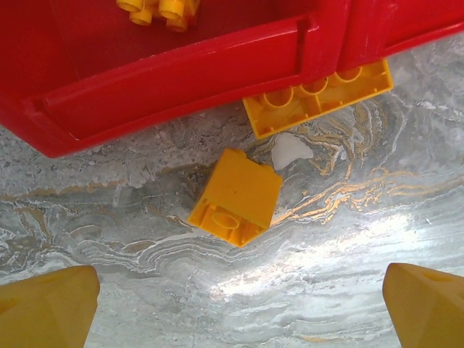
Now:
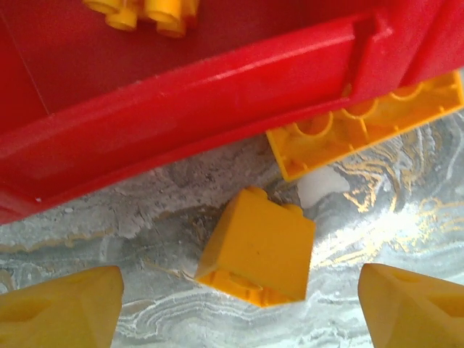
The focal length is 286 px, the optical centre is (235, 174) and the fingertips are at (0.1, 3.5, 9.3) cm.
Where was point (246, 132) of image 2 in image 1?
[226, 97]
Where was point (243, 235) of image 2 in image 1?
[223, 178]
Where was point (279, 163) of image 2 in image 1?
[252, 125]
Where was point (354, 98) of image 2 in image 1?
[302, 75]
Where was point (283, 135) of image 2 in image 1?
[259, 108]
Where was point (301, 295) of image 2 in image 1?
[268, 224]
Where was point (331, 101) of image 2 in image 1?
[286, 77]
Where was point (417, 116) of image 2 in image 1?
[357, 94]
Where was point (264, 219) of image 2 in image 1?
[241, 169]
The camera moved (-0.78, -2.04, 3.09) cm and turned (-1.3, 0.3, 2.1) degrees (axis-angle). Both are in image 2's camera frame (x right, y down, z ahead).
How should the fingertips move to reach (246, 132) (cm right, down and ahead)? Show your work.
Match in image 1: (226, 97)
Lens distortion: small
With the camera's turn undone = (226, 97) rotated by (1.3, -0.3, -2.1) degrees = (221, 90)
Parallax in y = 90 − 132 = -42 px
Pixels from centre = 90 − 174 = -84 px
Depth = (focal length × move down − pixels from centre × move ahead) / parallax = (286 × (-2.04) − (-84) × 3.09) / (-42) = (-583.44 − (-259.56)) / (-42) = -323.88 / (-42) = 7.7 cm
Right of the camera = (x − centre x) × depth / focal length = (246 − 235) × 7.7 / 286 = 0.3 cm
Down from the camera = (y − centre y) × depth / focal length = (132 − 174) × 7.7 / 286 = -1.1 cm
Offset = (right, down, depth) − fingertips = (0.3, -1.1, 7.7) − (0.1, 3.5, 9.3) = (0.2, -4.6, -1.6) cm
If I closed now, would that point be between the fingertips? no
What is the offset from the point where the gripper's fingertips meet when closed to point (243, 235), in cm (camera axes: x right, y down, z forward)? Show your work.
Match in image 1: (223, 178)
Lens distortion: small
With the camera's turn undone = (223, 178) rotated by (1.3, -0.3, -2.1) degrees = (222, 172)
Parallax in y = 172 − 235 = -63 px
Pixels from centre = 172 − 174 = -2 px
Depth = (focal length × move down − pixels from centre × move ahead) / parallax = (286 × (-2.04) − (-2) × 3.09) / (-63) = (-583.44 − (-6.18)) / (-63) = -577.26 / (-63) = 9.2 cm
Right of the camera = (x − centre x) × depth / focal length = (243 − 235) × 9.2 / 286 = 0.3 cm
Down from the camera = (y − centre y) × depth / focal length = (235 − 174) × 9.2 / 286 = 2.0 cm
Offset = (right, down, depth) − fingertips = (0.3, 2.0, 9.2) − (0.1, 3.5, 9.3) = (0.2, -1.5, -0.1) cm
If I closed now, would that point be between the fingertips? maybe
